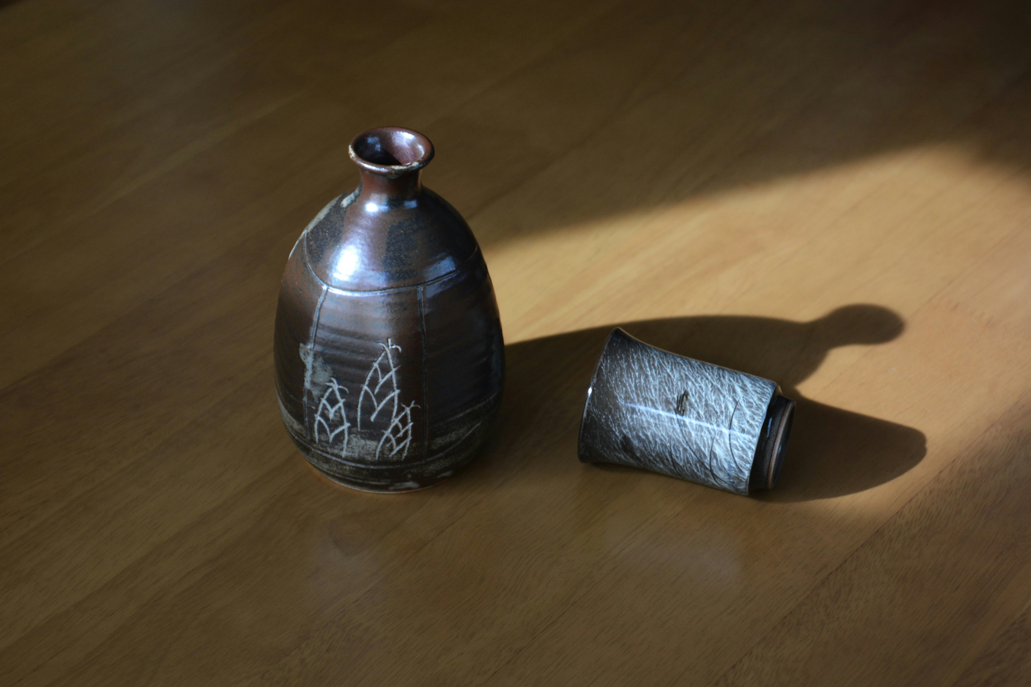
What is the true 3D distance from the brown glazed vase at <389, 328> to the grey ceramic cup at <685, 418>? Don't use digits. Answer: twelve centimetres
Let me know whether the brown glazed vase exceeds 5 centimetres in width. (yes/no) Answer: yes
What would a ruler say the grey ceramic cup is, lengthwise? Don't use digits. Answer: eight centimetres
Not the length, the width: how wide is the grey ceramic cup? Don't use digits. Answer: four centimetres
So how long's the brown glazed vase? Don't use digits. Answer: thirteen centimetres
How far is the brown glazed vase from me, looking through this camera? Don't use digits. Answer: fifty-eight centimetres
